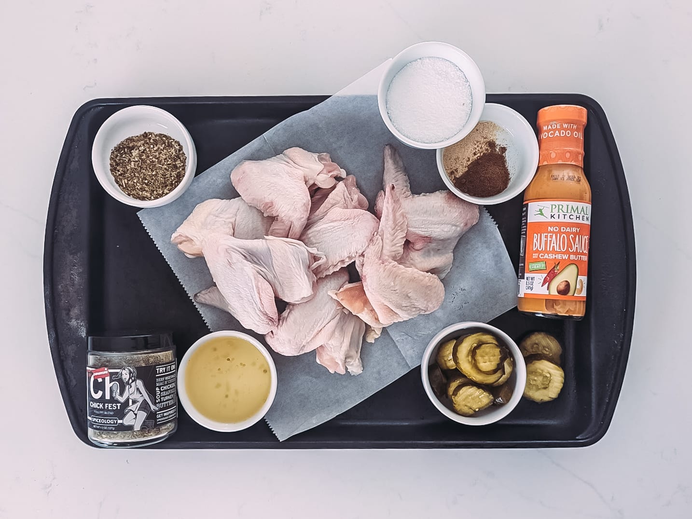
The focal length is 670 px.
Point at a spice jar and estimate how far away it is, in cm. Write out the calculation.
Location: (131, 389)
Endpoints: (125, 446), (136, 334)
Size in pixels = sqrt((136 - 125)^2 + (446 - 334)^2) = 113 px
Physical size: about 8.4 cm
Distance from the camera = focal length * physical size / size in pixels = 670 * 8.4 / 113 = 49.8 cm
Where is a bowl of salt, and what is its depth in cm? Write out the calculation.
Location: (431, 95)
Endpoints: (395, 135), (467, 54)
Size in pixels = sqrt((467 - 395)^2 + (135 - 54)^2) = 108 px
Physical size: about 8.4 cm
Distance from the camera = focal length * physical size / size in pixels = 670 * 8.4 / 108 = 52.1 cm
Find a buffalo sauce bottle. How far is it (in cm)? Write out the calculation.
Location: (556, 221)
Endpoints: (550, 316), (564, 104)
Size in pixels = sqrt((564 - 550)^2 + (316 - 104)^2) = 212 px
Physical size: about 16.3 cm
Distance from the camera = focal length * physical size / size in pixels = 670 * 16.3 / 212 = 51.5 cm
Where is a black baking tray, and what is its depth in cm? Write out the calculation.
Location: (396, 414)
Endpoints: (44, 256), (629, 331)
Size in pixels = sqrt((629 - 44)^2 + (331 - 256)^2) = 590 px
Physical size: about 48.6 cm
Distance from the camera = focal length * physical size / size in pixels = 670 * 48.6 / 590 = 55.2 cm
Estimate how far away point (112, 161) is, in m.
0.535
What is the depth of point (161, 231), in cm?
54.7
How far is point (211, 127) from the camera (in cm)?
55.8
